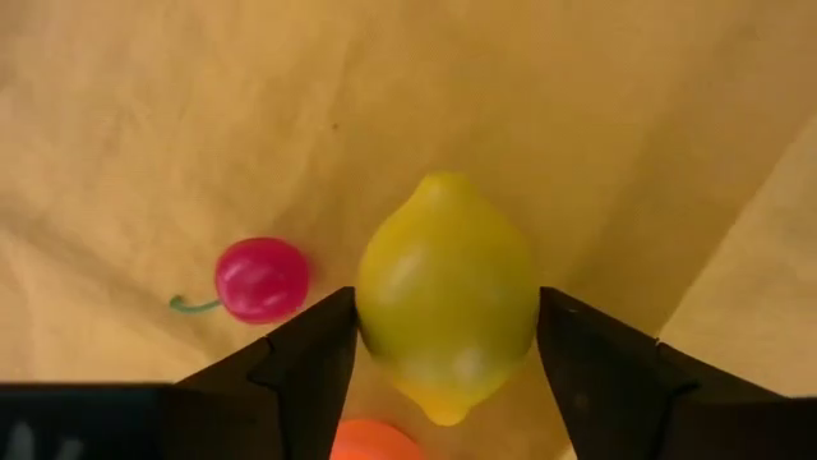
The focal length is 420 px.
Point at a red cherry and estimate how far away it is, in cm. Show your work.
Pixel: (262, 277)
Edges: (236, 317), (249, 238)
Size in the image = √((249 − 236)² + (317 − 238)²) = 80 px
True size ≈ 2.2 cm
Distance = focal length × true size ÷ size in the image = 420 × 2.2 ÷ 80 = 11.6 cm
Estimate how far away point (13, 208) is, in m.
0.135
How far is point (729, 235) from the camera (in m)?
0.102
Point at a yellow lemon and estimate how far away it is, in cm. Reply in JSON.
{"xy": [444, 294], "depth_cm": 8.9}
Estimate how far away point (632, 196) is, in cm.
10.6
